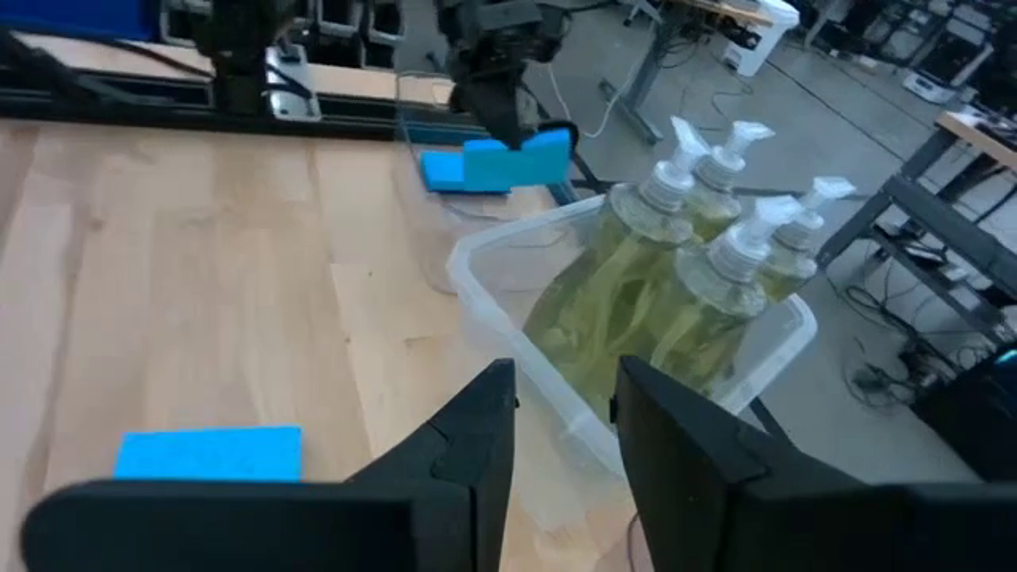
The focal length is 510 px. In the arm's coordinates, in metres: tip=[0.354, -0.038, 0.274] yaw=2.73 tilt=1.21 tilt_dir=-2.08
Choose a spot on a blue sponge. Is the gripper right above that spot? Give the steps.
Blue sponge: at (251, 453)
Where the gripper would land: below the picture
Gap right in the picture: about -0.115 m
Gap up in the picture: about 0.105 m
Picture right, in the arm's axes = (cos(yaw), sin(yaw)) = (cos(2.73), sin(2.73)) = (-0.916, 0.400)
Picture up, in the arm's axes = (-sin(yaw), cos(yaw)) = (-0.400, -0.916)
Move = gap right * picture right + gap up * picture up = -0.115 * (-0.916, 0.400) + 0.105 * (-0.400, -0.916) = (0.063, -0.142) m
Target = tip + move = (0.354, -0.038) + (0.063, -0.142) = (0.417, -0.180) m
Distance to move = sqrt(0.063^2 + (-0.142)^2) = 0.155 m
Lined up (within 0.02 m)? 0.155 >= 0.02, so no
